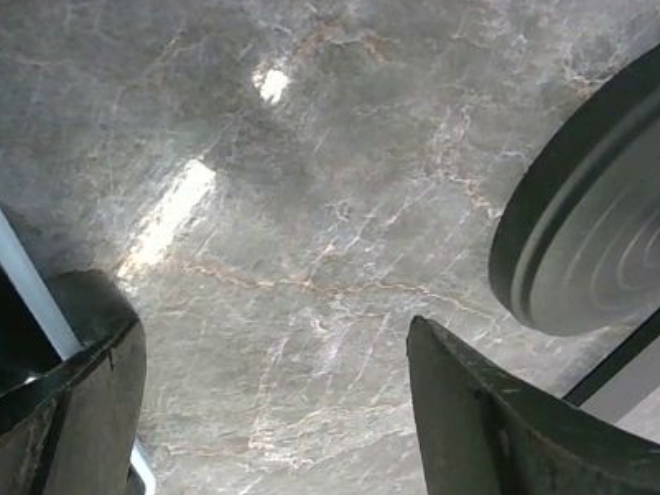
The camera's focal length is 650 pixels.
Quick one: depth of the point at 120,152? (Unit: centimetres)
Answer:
I'd say 11.5 centimetres.
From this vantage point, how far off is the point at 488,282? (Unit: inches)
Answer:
Around 8.4 inches.
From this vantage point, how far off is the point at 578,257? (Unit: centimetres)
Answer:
That's 19.1 centimetres.
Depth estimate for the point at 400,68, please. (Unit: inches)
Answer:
5.3 inches.
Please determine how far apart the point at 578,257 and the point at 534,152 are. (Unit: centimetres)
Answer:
It's about 3.6 centimetres.
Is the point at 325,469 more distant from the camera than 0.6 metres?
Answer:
no
